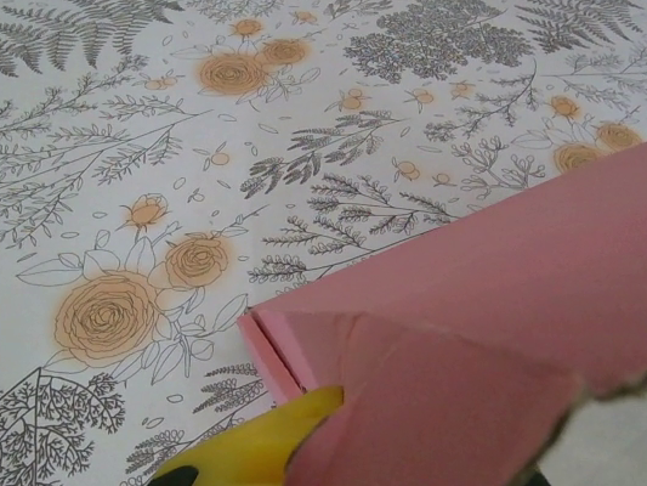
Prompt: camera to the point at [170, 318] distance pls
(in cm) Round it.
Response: 19 centimetres

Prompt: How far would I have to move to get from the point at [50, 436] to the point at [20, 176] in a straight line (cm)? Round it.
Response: 13 centimetres

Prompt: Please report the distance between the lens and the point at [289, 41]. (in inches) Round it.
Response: 13 inches

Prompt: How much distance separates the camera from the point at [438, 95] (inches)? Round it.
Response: 12 inches

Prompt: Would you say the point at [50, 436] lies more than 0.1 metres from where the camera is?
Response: yes

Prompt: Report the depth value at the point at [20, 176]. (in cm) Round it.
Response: 23 centimetres

